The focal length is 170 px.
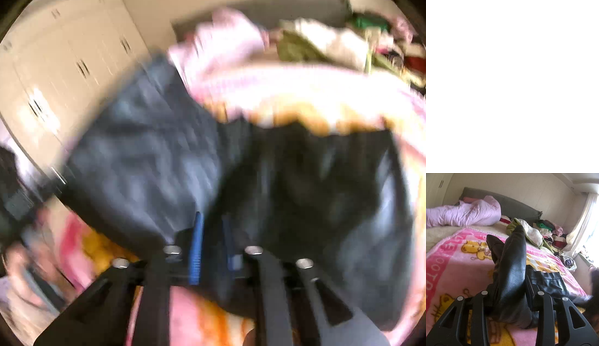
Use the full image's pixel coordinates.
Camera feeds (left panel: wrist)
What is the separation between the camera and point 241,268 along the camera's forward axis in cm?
6.9

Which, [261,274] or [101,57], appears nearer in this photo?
[261,274]

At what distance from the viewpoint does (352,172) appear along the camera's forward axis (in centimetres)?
13.9

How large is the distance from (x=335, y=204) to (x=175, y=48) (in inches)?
42.73

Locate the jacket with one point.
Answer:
(164, 149)

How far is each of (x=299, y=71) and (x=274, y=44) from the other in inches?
35.68

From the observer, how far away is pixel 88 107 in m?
1.55

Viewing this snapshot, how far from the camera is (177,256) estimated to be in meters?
0.07

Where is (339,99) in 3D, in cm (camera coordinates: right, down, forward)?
(31.3, -18.4, 29.6)

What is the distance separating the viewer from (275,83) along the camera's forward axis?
431 mm

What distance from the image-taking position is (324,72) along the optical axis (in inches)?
16.74

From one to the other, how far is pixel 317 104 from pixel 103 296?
44.0 cm

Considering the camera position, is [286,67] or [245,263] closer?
[245,263]

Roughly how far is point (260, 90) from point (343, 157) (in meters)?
0.35

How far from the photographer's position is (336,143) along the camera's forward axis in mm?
168

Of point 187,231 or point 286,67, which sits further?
point 286,67

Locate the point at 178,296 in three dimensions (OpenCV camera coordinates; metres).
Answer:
(-0.041, 0.148, 0.158)

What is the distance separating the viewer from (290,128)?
9.20 inches
